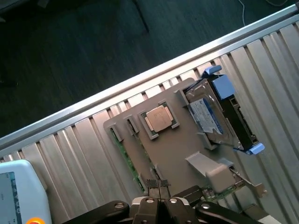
Q1. How far from the camera would you say the ram near (x=124, y=156) is? Give it in metres.
A1. 0.343 meters.

Q2. How far from the camera would you say the surface at (x=250, y=173) is? Give it in metres.
A2. 0.379 meters.

Q3. How far from the camera would you say the surface at (x=262, y=79) is? Give it in metres.
A3. 0.390 meters.

Q4. How far from the camera would you say the surface at (x=254, y=50) is? Give it in metres.
A4. 0.392 meters.

